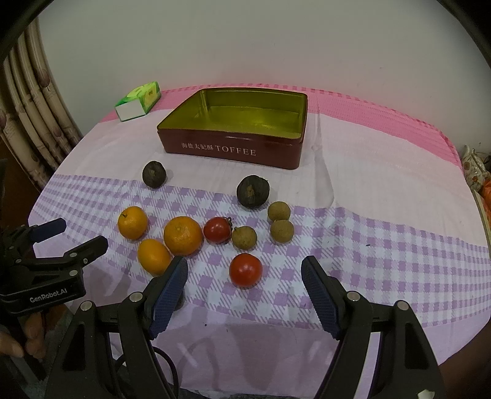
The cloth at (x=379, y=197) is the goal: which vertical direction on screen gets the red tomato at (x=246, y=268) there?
up
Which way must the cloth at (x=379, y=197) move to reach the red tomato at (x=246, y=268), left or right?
left
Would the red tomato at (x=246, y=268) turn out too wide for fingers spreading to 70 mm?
no
